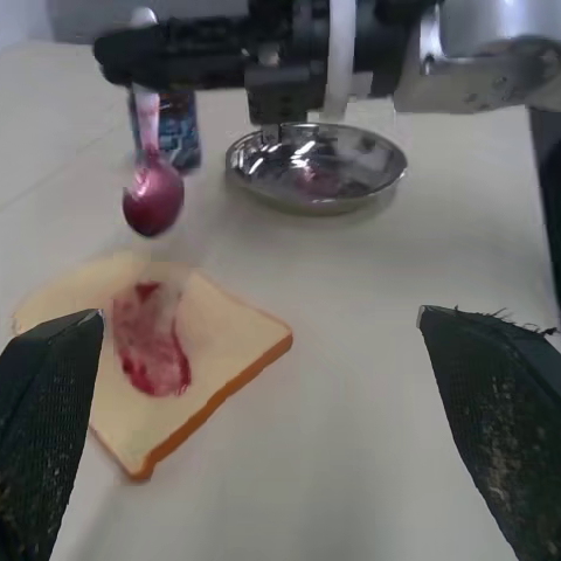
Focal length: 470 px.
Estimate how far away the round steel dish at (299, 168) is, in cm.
35.5
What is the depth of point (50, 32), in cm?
88.1
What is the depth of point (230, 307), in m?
0.251
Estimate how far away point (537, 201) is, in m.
0.346
